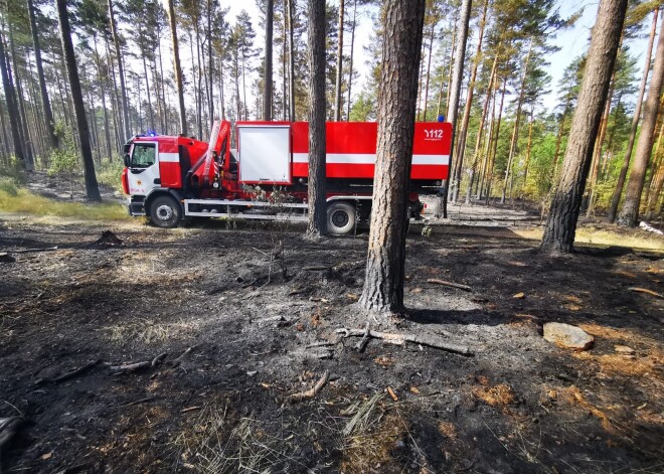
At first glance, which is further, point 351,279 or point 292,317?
point 351,279

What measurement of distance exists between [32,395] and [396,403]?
2904mm

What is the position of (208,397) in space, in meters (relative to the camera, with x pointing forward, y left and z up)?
(2.29, 0.97, -1.26)

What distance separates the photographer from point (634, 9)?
12.2 m

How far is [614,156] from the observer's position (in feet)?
92.0

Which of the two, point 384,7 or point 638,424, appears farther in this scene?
point 384,7

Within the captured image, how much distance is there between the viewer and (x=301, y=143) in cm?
886

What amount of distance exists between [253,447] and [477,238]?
8.78 metres

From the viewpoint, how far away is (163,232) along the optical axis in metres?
8.70

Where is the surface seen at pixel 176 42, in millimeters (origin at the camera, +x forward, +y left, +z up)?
(12961, 6935, 8663)

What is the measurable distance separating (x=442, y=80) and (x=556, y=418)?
2338 centimetres

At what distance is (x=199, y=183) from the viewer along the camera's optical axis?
31.8ft

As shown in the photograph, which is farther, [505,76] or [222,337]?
[505,76]

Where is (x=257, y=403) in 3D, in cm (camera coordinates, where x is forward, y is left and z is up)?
(223, 57, -127)

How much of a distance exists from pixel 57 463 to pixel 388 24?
4.30 meters

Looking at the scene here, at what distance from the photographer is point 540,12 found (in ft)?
50.7

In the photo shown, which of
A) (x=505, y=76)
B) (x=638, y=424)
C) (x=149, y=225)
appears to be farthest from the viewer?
(x=505, y=76)

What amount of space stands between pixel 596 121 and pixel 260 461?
8.09 metres

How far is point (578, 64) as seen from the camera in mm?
20547

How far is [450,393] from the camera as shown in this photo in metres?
2.30

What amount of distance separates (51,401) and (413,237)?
26.8 feet

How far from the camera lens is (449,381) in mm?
2432

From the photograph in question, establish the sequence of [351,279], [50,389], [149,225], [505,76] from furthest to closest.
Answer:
[505,76], [149,225], [351,279], [50,389]
